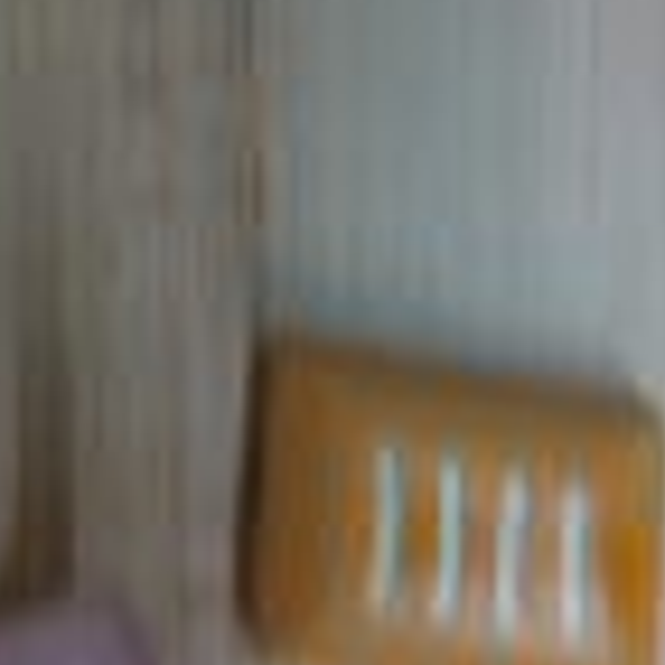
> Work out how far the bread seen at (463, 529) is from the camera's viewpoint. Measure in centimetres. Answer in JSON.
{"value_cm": 25.4}
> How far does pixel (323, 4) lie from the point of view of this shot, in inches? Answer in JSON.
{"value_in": 10.7}
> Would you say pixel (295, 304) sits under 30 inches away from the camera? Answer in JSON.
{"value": true}
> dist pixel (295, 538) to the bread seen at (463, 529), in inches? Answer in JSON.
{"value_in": 1.5}
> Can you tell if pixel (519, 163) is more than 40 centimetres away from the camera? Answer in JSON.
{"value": false}
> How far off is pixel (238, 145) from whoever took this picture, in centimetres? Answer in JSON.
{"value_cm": 27.0}
